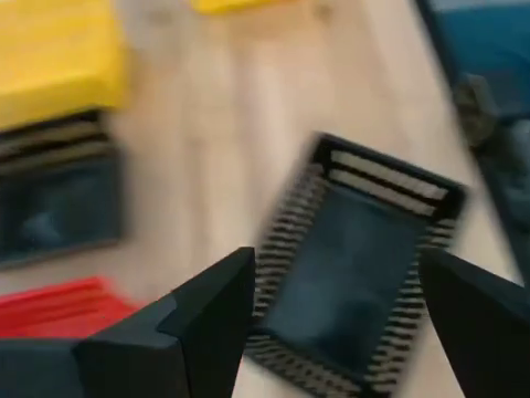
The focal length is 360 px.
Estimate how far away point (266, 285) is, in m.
0.270
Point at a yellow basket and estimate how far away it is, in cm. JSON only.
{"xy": [35, 50], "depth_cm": 35.0}
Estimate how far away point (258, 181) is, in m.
0.300
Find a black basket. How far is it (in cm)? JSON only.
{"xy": [35, 175], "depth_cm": 32.0}
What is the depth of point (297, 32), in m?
0.350
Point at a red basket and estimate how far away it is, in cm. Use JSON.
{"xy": [70, 310], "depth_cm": 25.7}
